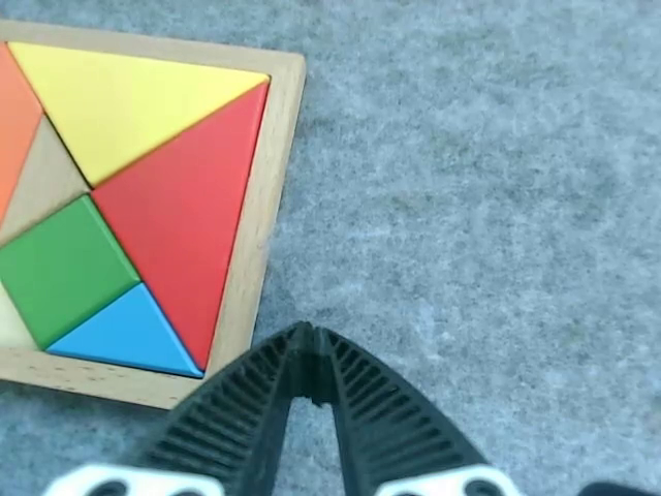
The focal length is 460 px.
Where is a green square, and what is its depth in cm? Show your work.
Location: (63, 268)
Edges: (15, 303), (115, 238)
Apparent size = √((115 - 15)² + (303 - 238)²) = 119 px
Actual size ≈ 3.4 cm
Depth = focal length · actual size / apparent size = 460 · 3.4 / 119 = 13.1 cm
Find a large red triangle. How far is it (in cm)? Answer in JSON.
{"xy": [187, 227], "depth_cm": 14.3}
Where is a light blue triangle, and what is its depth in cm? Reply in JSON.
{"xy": [129, 330], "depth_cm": 13.6}
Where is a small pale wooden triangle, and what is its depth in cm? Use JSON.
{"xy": [41, 176], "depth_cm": 14.8}
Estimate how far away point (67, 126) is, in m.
0.152
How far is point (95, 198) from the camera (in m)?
0.145
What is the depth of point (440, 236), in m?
0.149
